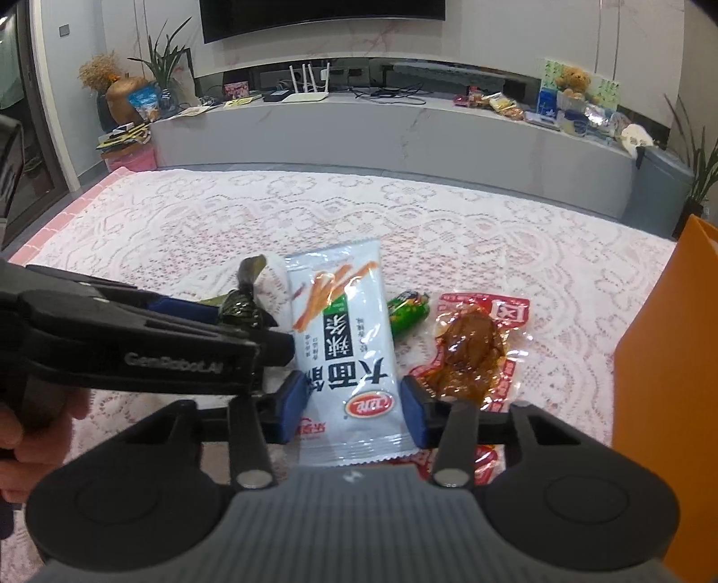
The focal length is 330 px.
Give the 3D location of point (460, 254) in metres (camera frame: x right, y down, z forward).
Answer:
(0.087, -0.039, 0.267)

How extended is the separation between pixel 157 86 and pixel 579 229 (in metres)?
2.075

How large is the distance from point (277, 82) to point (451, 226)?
1.547 metres

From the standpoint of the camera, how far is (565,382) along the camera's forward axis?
6.84 inches

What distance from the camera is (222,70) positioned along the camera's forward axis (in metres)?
1.400

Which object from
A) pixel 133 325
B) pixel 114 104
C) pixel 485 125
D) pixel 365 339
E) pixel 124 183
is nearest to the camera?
pixel 133 325

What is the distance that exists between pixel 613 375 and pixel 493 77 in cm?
149.9

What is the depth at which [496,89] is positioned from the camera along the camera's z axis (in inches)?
46.95

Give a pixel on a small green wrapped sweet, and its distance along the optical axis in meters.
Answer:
(406, 309), 0.198 meters

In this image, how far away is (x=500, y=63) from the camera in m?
1.060

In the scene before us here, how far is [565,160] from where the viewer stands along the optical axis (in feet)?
3.401

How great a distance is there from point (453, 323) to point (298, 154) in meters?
1.412

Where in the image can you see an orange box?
[664, 359]

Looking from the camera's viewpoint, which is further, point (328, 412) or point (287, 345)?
point (287, 345)

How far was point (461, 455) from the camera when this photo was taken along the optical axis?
0.064 m

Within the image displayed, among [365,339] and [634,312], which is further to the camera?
[634,312]

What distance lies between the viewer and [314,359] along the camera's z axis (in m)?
0.147

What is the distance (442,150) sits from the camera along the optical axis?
120.6 cm

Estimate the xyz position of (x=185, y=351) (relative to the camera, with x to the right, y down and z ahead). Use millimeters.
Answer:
(-55, 16, 100)
